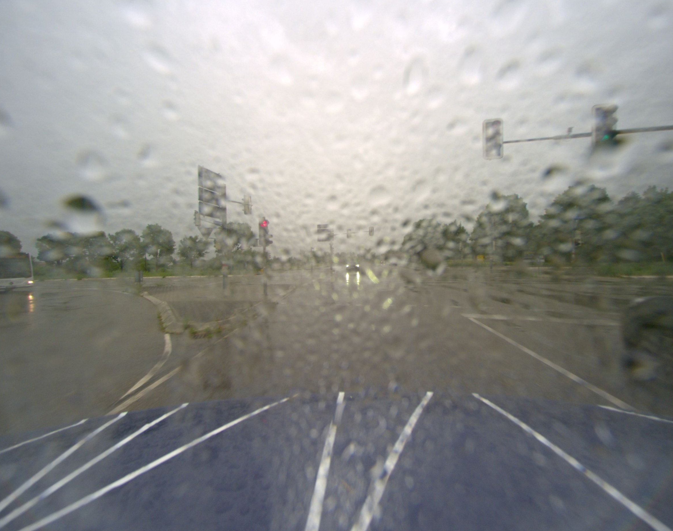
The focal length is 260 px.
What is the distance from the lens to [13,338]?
6626 mm

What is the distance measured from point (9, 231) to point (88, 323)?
89558 millimetres

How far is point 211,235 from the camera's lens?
14751 mm

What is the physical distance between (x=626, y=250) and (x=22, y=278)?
7531cm

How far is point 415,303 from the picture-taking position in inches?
365

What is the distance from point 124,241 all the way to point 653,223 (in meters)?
85.6

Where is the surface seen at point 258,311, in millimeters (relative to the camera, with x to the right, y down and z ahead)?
(-2446, 1437, 8307)

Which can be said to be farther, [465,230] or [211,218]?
[465,230]

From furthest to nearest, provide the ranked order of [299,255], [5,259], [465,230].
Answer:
[465,230], [299,255], [5,259]

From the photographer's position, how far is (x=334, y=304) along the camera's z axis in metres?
9.53

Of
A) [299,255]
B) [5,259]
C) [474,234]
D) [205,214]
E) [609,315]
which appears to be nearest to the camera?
[609,315]

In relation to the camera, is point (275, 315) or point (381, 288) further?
point (381, 288)

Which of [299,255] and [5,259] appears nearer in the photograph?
[5,259]

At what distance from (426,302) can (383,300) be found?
1.60 metres

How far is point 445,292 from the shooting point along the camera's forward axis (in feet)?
39.2

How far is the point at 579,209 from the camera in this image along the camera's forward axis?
34289 millimetres

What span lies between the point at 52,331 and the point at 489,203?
5462cm

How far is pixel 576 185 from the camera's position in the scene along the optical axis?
117 feet

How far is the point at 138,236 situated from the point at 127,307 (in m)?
58.2

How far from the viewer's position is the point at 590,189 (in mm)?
34876

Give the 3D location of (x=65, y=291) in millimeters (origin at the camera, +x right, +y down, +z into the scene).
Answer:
(-19244, 1871, 19005)

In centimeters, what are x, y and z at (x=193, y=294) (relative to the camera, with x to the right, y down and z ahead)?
(-748, 150, 1387)

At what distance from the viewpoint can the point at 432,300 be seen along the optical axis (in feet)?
32.6
